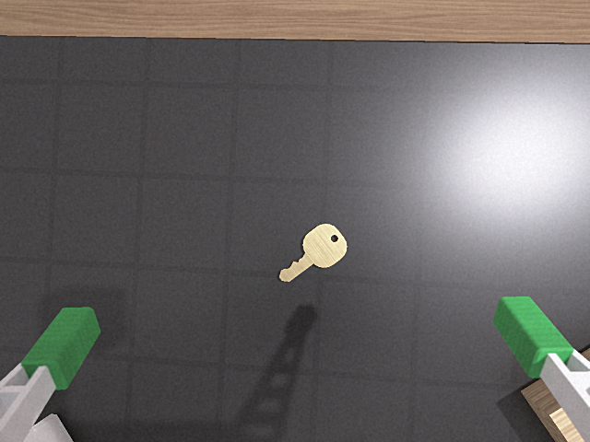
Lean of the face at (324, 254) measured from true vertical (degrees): 90
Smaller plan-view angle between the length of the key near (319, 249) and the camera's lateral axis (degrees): 37
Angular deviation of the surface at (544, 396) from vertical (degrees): 0
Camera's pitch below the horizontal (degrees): 86
